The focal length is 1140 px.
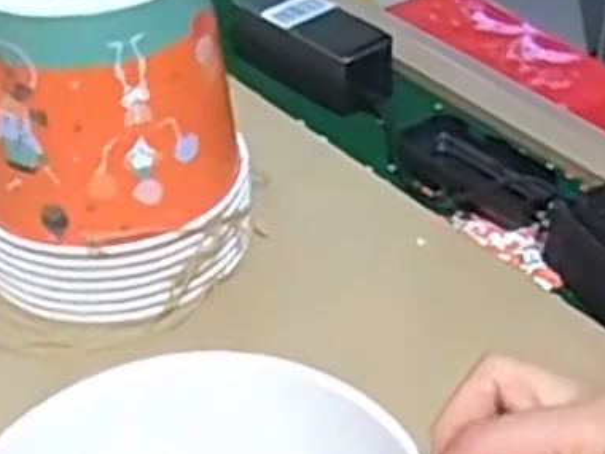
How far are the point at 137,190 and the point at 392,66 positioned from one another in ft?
0.993

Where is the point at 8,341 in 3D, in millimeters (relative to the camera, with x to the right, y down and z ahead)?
(-161, 63, 629)

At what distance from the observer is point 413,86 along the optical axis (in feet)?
2.740

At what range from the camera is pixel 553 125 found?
0.776 meters

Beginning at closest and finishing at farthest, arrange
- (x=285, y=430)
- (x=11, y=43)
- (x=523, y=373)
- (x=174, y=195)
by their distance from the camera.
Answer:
(x=523, y=373) < (x=285, y=430) < (x=11, y=43) < (x=174, y=195)

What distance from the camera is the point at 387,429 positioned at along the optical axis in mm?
403

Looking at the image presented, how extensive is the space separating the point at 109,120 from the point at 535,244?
27.5 cm

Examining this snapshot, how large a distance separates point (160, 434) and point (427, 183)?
0.374 meters

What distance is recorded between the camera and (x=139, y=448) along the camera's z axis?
0.401m

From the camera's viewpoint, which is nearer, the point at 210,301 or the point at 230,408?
the point at 230,408

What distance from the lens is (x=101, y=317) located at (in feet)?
2.091

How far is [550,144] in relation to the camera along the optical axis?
0.759 metres

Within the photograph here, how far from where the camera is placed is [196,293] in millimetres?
641

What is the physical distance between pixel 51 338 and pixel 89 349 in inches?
1.01

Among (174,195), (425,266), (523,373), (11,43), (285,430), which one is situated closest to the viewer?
(523,373)

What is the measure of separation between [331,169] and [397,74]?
129 mm

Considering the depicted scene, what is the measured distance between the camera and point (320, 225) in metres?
0.702

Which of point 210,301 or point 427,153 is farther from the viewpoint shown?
point 427,153

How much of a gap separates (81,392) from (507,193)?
381 mm

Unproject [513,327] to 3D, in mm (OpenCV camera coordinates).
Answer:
(121, 57, 651)

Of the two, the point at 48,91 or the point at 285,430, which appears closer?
the point at 285,430

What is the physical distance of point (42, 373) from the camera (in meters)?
0.603

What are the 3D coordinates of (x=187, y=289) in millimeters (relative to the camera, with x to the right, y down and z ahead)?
(-64, 35, 638)
